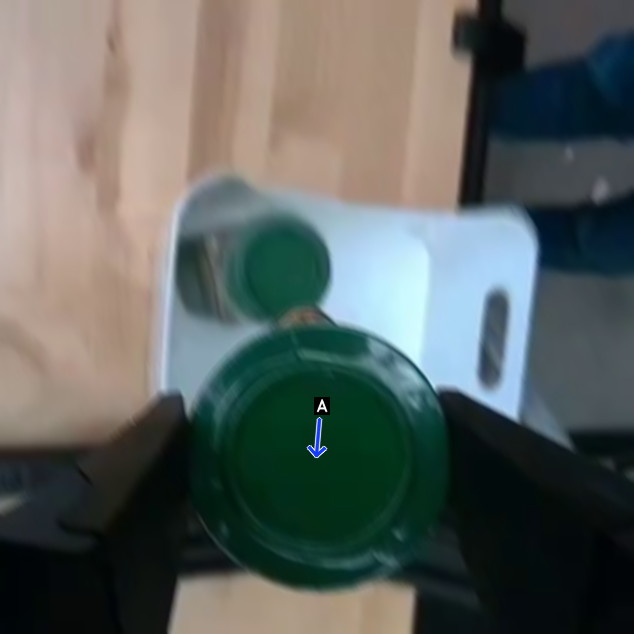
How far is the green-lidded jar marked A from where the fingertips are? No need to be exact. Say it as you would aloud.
Two centimetres
